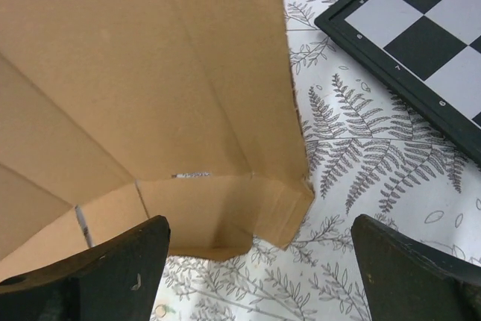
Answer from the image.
| gripper advance to level with the chessboard located at (473,56) | 10.1 cm |
| the chessboard located at (473,56) offset from gripper (L/R) | right: 12.9 cm |
